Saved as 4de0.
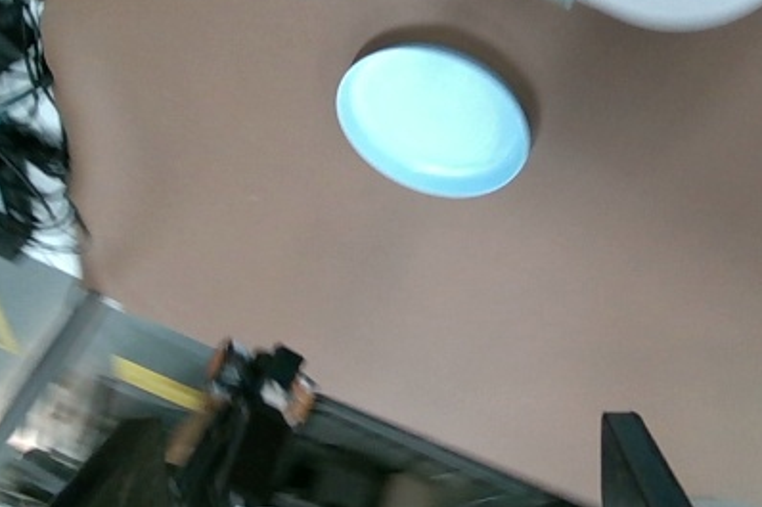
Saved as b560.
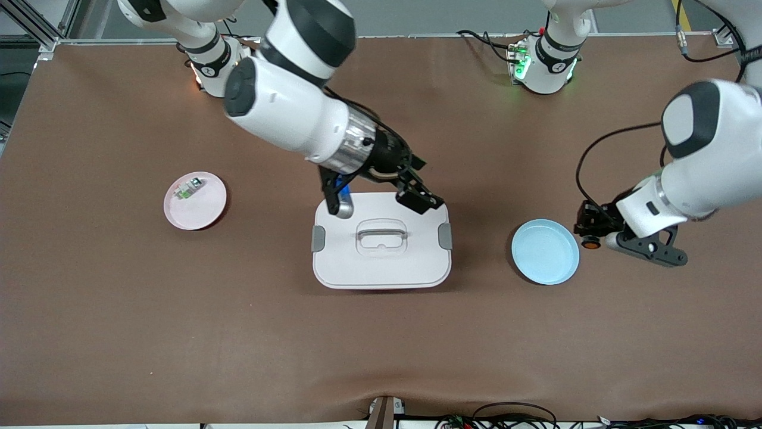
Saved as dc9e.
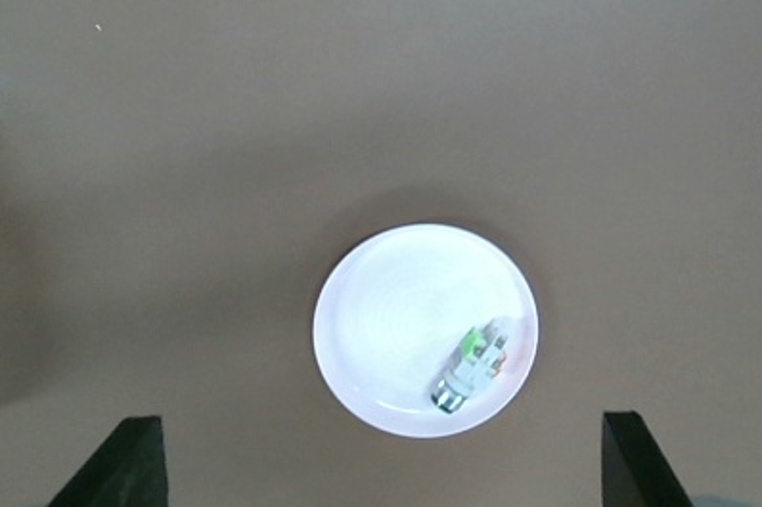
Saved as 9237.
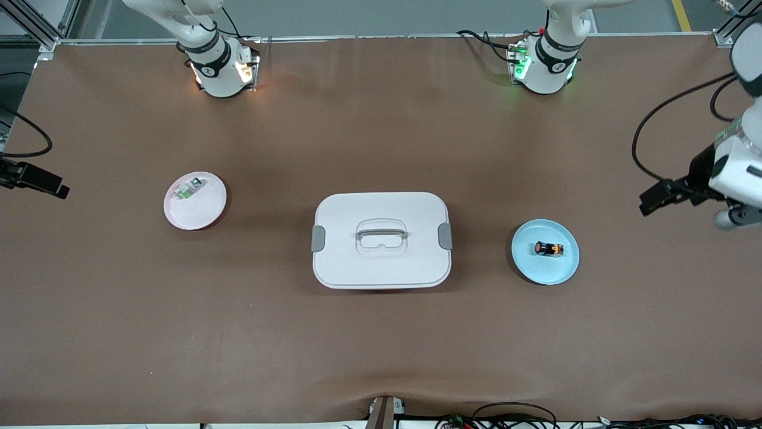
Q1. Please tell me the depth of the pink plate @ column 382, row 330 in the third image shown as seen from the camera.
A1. The camera is 0.619 m from the pink plate @ column 382, row 330 in the third image shown.

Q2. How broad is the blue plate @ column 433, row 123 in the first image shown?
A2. Just about 0.185 m.

